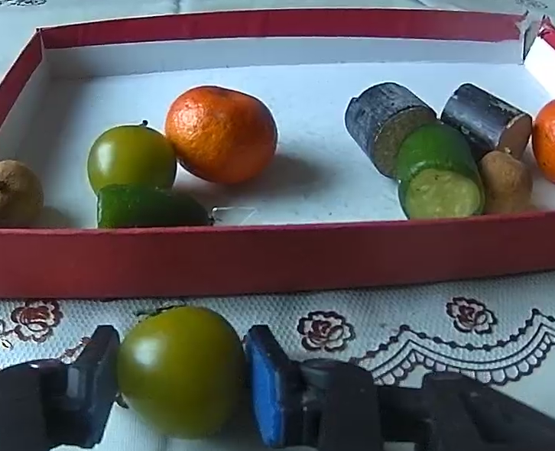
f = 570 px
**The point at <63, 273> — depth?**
17.5 centimeters

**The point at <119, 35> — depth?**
31.0 centimeters

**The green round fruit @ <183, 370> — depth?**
12.9 centimeters

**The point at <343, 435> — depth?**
7.9 centimeters

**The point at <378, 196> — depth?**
23.9 centimeters

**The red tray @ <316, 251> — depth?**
17.8 centimeters

